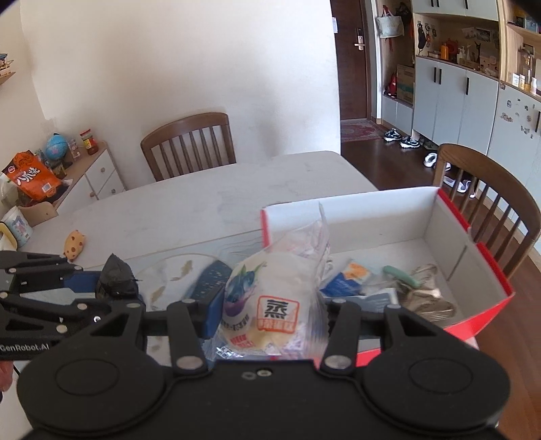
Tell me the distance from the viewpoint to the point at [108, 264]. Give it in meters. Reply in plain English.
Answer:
In this image, the depth of the point at [108, 264] is roughly 0.170m.
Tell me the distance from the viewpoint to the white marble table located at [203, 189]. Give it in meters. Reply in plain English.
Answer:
In this image, the depth of the white marble table located at [203, 189] is roughly 0.612m.
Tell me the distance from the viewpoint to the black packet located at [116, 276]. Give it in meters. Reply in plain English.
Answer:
In this image, the depth of the black packet located at [116, 276] is roughly 0.160m.
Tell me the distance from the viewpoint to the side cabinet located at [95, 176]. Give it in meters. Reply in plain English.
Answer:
In this image, the depth of the side cabinet located at [95, 176] is roughly 0.993m.
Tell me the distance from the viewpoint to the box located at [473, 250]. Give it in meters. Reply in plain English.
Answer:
In this image, the depth of the box located at [473, 250] is roughly 0.242m.
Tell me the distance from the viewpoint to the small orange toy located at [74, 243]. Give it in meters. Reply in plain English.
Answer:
In this image, the depth of the small orange toy located at [74, 243] is roughly 0.478m.
